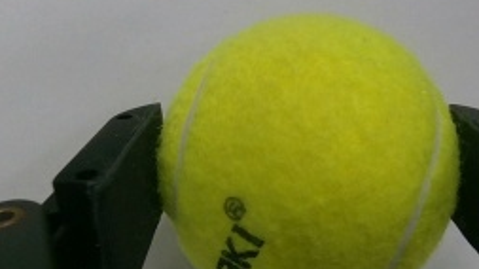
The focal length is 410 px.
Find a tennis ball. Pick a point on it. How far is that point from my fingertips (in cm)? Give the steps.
Where the fingertips would meet: pixel (294, 150), depth ≈ 10.8 cm
Tennis ball: pixel (307, 148), depth ≈ 6.1 cm
Ahead = object depth - fingertip depth = 6.1 - 10.8 = -4.7 cm
Right of the fingertips ≈ 0.0 cm
Down from the fingertips ≈ 0.2 cm
Total distance = √(ahead² + right² + down²) = √((-4.7)² + 0.0² + 0.2²) = 4.7 cm
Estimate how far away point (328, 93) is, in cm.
6.2
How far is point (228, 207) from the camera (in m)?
0.066
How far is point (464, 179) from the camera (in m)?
0.094
